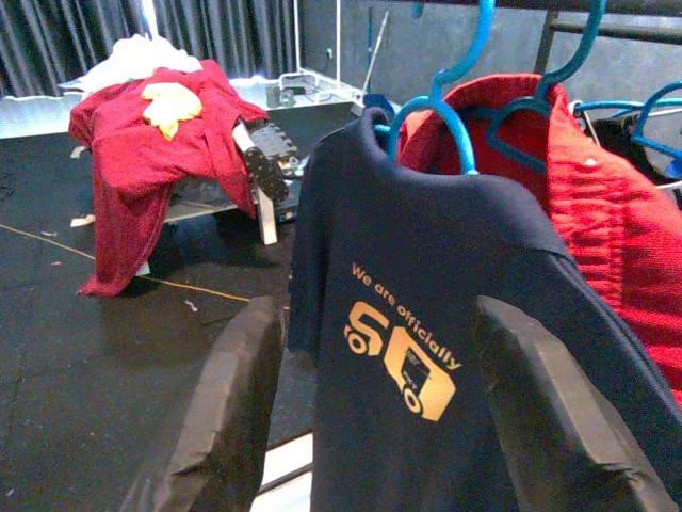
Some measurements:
(1) does the spot at pixel (661, 32) exceed 100 cm in distance from the camera
Reply YES or NO.
Solution: NO
(2) Which of the two, the spot at pixel (35, 425) or the spot at pixel (100, 124), is further from the camera?
Solution: the spot at pixel (100, 124)
(3) Find the distance between the spot at pixel (509, 323) and the spot at pixel (648, 388).
Solution: 11 cm
(4) Distance of the spot at pixel (173, 141) from the lens?
Solution: 120 cm
